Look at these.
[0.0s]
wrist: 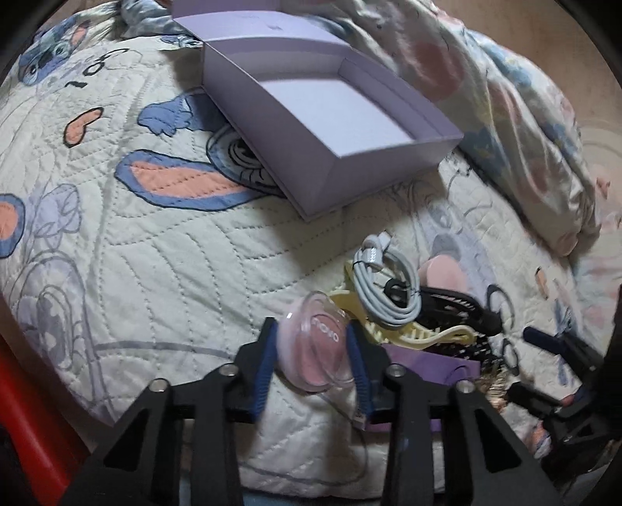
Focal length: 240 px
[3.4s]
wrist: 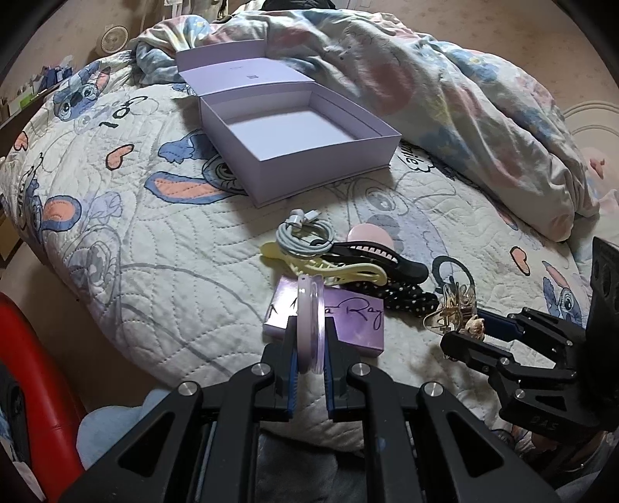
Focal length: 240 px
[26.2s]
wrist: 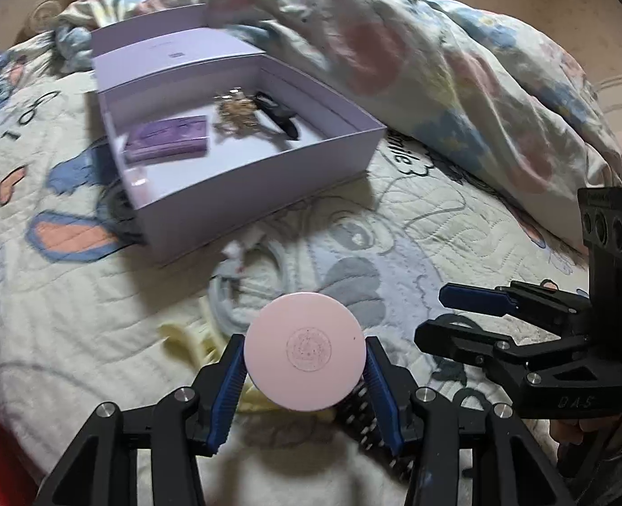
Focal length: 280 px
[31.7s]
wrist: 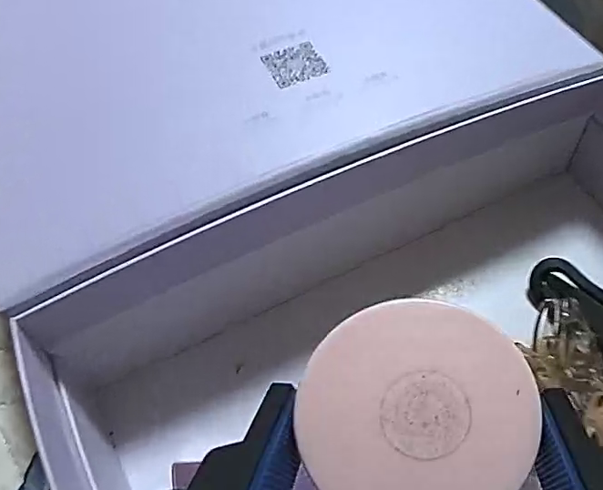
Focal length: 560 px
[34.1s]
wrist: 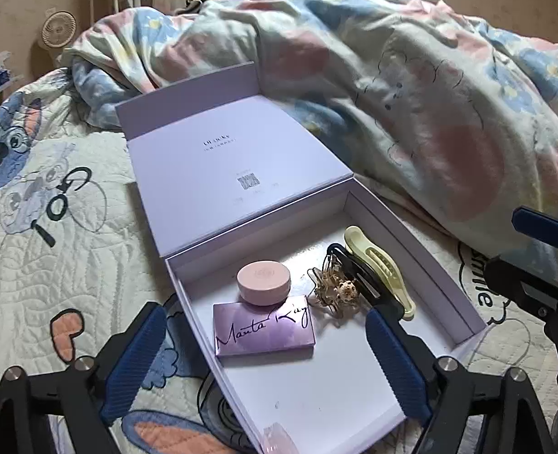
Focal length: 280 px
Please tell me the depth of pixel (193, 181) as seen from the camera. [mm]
Around 292 mm
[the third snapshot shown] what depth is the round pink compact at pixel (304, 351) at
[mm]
Around 103 mm
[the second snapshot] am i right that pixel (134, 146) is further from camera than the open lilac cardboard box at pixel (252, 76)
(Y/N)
N
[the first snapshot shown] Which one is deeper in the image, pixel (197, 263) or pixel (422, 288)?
Pixel (422, 288)
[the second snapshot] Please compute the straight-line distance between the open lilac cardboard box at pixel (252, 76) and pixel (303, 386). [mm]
Around 474 mm
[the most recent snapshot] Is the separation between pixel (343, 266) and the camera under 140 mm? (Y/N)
N
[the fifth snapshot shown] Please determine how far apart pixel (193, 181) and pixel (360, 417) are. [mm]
Around 292 mm
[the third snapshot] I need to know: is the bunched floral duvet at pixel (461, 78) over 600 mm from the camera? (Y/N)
N
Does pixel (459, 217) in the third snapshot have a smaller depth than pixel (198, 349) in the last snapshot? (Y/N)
N
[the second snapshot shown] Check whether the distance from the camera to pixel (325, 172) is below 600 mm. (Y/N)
Y
